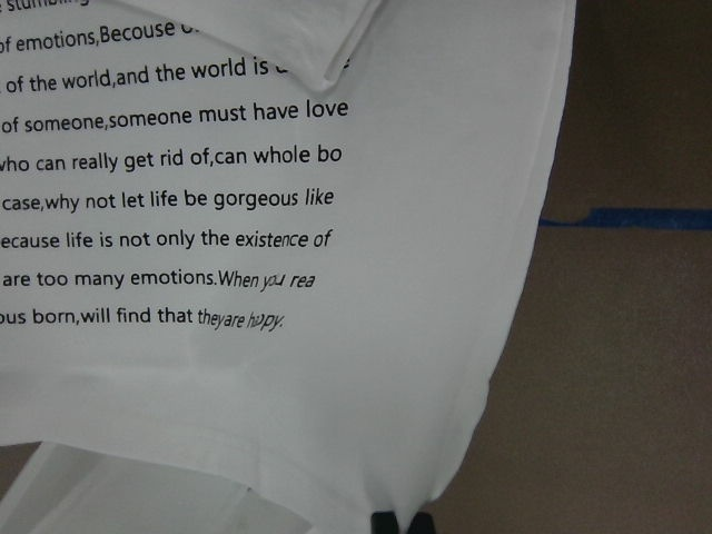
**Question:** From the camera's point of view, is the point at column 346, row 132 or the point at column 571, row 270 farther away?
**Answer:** the point at column 571, row 270

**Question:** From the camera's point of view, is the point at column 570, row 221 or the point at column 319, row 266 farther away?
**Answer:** the point at column 570, row 221

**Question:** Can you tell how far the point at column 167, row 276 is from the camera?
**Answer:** 231 mm

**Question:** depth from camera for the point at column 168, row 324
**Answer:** 234 mm

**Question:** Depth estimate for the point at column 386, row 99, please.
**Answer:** 203 mm

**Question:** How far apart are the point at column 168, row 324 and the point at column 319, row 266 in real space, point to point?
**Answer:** 79 mm

